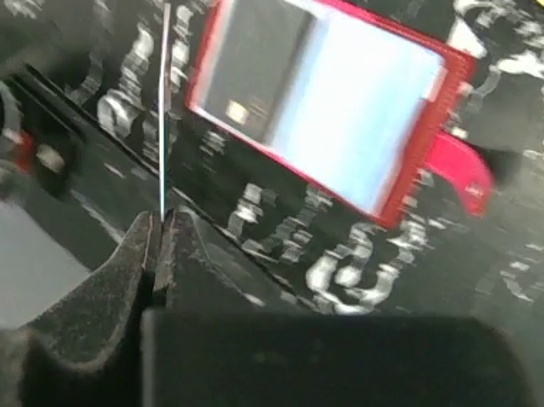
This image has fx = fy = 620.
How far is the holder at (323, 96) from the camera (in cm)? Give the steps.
Physical size: about 18.2 cm
Edges: (201, 44), (484, 164)
Apparent size = sqrt((484 - 201)^2 + (164 - 44)^2) = 307 px
Distance from the camera = focal length * physical size / apparent size = 620 * 18.2 / 307 = 36.8 cm
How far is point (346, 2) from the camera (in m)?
0.342
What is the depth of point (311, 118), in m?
0.357
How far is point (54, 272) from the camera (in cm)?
56.4
